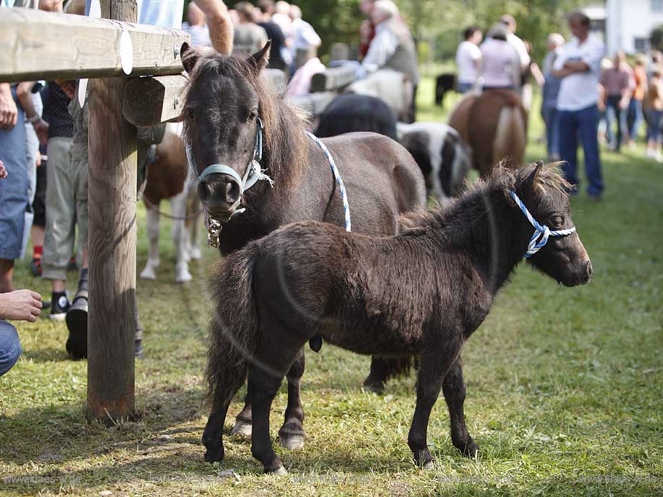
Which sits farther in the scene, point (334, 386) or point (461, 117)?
point (461, 117)

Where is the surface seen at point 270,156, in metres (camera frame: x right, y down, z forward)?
(-0.30, -0.45, 3.83)

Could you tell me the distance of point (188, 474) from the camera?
363 cm

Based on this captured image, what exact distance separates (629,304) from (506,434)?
3.52 meters

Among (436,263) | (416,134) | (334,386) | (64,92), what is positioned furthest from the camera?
(416,134)

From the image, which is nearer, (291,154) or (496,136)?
(291,154)

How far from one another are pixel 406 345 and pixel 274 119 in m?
1.26

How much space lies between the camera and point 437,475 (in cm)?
367

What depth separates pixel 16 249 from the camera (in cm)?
550

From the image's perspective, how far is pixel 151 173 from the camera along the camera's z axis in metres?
7.27

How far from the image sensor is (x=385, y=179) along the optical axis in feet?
16.0

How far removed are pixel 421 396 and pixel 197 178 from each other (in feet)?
4.86

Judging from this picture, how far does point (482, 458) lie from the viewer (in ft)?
13.0

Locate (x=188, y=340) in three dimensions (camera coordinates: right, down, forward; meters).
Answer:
(-1.10, 0.71, 6.01)

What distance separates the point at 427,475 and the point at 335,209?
1494 mm

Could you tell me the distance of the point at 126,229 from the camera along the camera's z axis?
164 inches

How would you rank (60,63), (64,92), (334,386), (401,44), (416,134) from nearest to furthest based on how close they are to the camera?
1. (60,63)
2. (334,386)
3. (64,92)
4. (416,134)
5. (401,44)

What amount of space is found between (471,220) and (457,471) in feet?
4.07

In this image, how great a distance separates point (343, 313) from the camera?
11.6 ft

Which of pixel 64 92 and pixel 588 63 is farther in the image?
pixel 588 63

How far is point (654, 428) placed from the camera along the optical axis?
4430mm

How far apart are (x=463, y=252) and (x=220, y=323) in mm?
1239

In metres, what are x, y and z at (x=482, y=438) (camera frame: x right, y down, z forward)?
(0.82, 1.04, 4.23)
